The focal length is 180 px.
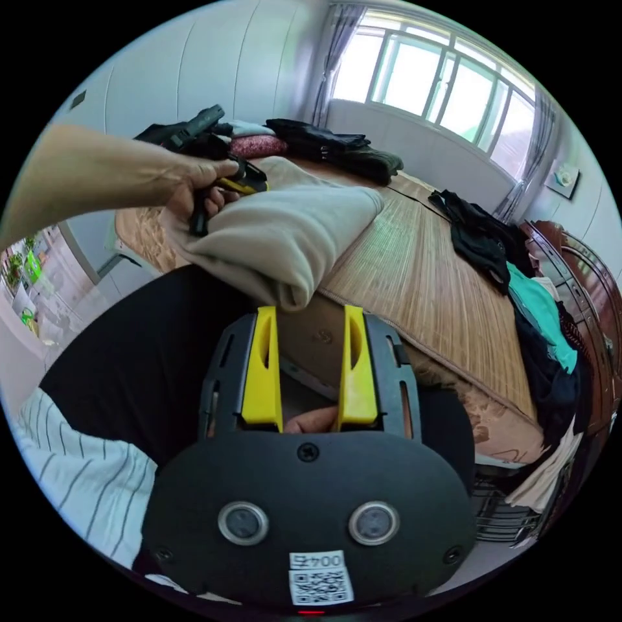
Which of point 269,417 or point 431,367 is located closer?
point 269,417

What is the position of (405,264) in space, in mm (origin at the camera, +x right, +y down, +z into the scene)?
(192, -107, 337)

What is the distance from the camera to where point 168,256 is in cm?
32.1

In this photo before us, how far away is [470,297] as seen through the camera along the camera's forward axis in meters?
0.337

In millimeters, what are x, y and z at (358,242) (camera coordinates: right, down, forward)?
(94, -151, 348)

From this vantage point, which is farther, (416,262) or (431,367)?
(416,262)

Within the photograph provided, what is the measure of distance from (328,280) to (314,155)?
0.847 metres

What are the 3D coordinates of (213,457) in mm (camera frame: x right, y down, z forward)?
(-31, 43, 41)

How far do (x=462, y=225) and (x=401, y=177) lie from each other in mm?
668

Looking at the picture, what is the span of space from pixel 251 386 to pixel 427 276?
393mm

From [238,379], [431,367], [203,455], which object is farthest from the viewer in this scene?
[431,367]

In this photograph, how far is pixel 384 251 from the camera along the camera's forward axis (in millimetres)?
351

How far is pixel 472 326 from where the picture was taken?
0.281 meters

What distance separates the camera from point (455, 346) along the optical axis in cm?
24.4

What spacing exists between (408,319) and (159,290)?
0.343 m

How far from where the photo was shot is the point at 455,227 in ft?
1.900

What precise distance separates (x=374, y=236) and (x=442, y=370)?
30.9cm

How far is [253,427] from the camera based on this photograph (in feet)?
0.195

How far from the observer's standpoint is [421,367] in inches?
9.26

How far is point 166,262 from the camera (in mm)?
330

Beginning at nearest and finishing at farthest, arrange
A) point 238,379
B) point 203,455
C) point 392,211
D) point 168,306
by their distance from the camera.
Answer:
point 203,455
point 238,379
point 168,306
point 392,211

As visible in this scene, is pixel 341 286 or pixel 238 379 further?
pixel 341 286

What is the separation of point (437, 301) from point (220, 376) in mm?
361
